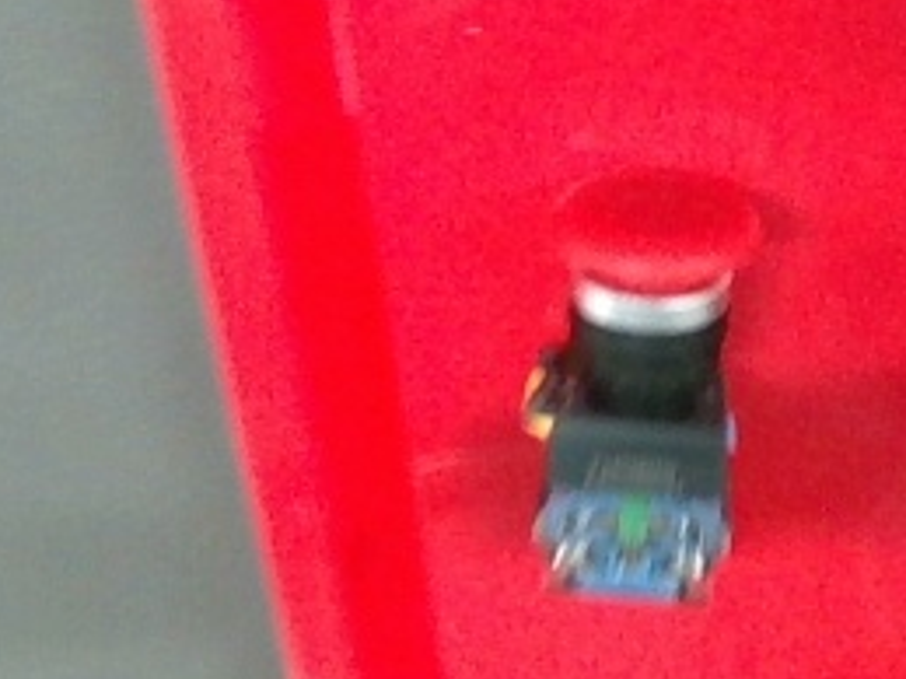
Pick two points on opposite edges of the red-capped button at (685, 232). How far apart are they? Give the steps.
Actual size: about 3.6 cm
Edges: (561, 232), (760, 232)
Size in pixels = 760 - 561 = 199 px
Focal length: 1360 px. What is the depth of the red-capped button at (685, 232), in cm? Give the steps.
Depth = focal length * actual size / size in pixels = 1360 * 3.6 / 199 = 24.6 cm
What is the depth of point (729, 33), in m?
0.24
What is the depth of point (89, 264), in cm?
26.5
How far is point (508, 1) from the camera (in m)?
0.24
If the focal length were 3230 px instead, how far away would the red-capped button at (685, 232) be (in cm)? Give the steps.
Depth = focal length * actual size / size in pixels = 3230 * 3.6 / 199 = 58.4 cm
